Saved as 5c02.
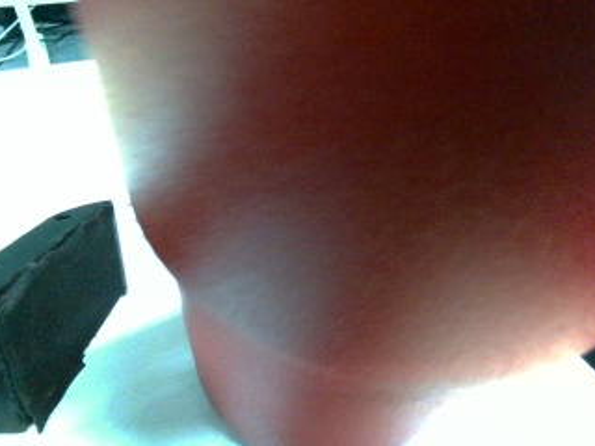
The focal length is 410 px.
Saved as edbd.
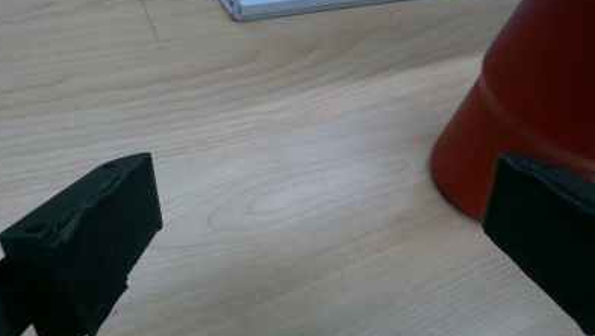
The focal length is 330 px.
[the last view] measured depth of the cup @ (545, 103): 12.9 cm
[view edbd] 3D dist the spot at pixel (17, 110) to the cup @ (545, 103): 26.9 cm
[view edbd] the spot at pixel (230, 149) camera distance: 19.7 cm
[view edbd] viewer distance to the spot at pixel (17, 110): 19.1 cm
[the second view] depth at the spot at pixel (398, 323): 15.2 cm
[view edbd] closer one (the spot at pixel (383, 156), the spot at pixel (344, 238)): The spot at pixel (344, 238)
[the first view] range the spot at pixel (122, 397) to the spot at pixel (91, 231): 5.7 cm
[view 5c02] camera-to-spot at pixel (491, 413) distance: 11.7 cm
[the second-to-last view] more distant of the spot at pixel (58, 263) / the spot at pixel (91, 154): The spot at pixel (91, 154)
